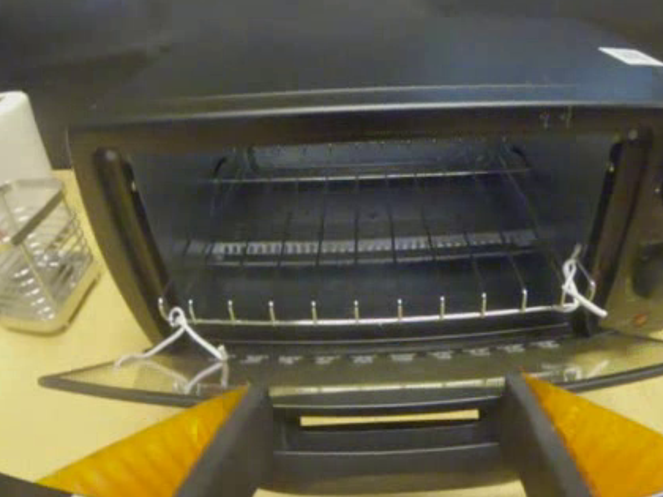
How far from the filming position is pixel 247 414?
13.4cm

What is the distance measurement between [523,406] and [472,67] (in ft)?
0.636

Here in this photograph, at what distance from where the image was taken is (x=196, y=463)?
0.352ft

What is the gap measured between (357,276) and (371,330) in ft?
0.211

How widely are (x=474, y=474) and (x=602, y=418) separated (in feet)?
0.153

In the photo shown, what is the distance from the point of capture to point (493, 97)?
0.198 m

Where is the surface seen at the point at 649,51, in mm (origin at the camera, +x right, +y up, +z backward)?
(387, 259, -479)

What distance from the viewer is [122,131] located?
8.23 inches

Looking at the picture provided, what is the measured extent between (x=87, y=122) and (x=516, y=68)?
21.8 cm

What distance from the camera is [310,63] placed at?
0.873 feet

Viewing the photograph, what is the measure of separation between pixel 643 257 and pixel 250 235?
0.272 m

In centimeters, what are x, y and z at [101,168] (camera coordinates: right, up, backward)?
(-11.2, 4.0, -22.4)

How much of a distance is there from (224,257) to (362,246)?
0.103 meters

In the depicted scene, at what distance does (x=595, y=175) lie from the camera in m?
0.257

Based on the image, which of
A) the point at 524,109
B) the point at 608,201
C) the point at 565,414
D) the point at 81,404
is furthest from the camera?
the point at 81,404

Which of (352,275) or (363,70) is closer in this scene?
(363,70)

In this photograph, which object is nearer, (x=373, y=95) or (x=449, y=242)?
(x=373, y=95)

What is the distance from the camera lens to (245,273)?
1.210 feet

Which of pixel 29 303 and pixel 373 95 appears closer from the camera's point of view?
pixel 373 95

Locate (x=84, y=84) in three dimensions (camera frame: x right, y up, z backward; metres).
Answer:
(-0.311, 0.215, -0.539)

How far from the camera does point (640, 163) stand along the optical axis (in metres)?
0.214

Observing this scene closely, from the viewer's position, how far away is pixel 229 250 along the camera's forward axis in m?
0.374

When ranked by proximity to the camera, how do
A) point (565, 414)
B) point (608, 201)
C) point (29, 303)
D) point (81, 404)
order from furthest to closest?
point (29, 303) > point (81, 404) > point (608, 201) > point (565, 414)
